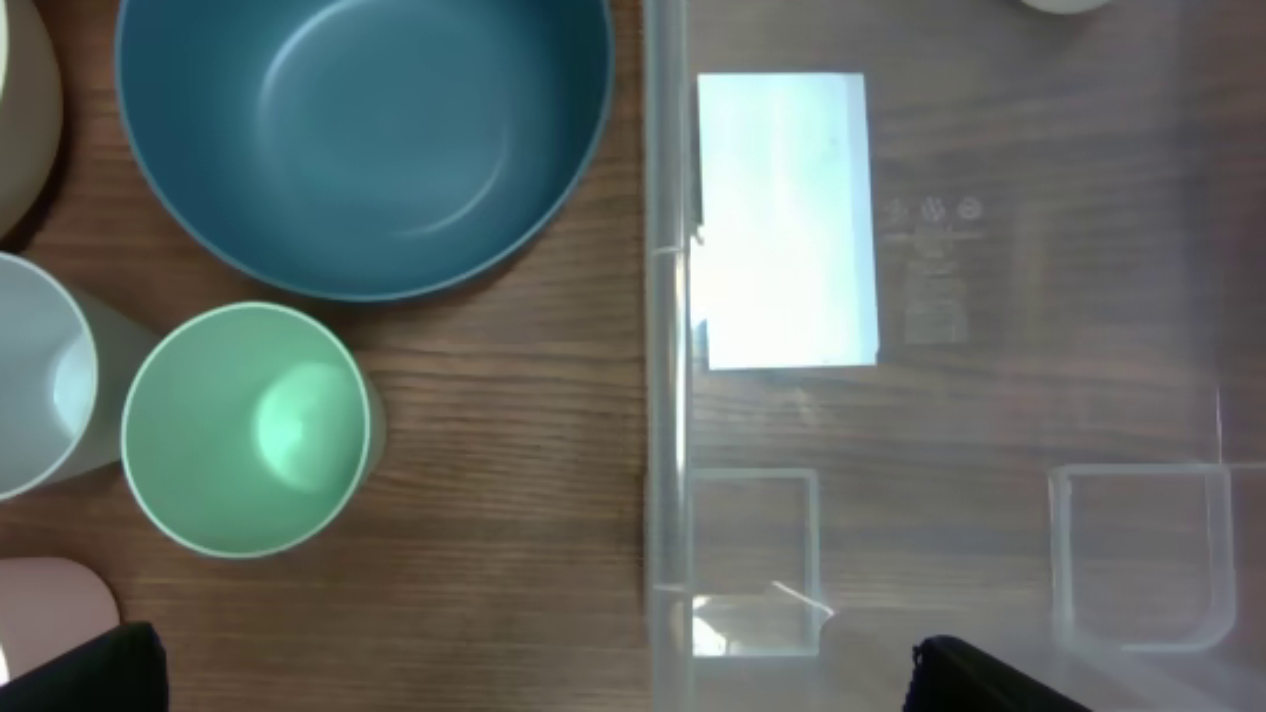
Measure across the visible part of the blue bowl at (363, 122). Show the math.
True size: about 15.8 cm
Edges: (129, 135), (600, 135)
Size in the image = 600 - 129 = 471 px
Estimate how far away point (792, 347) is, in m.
0.31
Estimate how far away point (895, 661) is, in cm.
31.3
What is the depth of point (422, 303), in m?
0.32
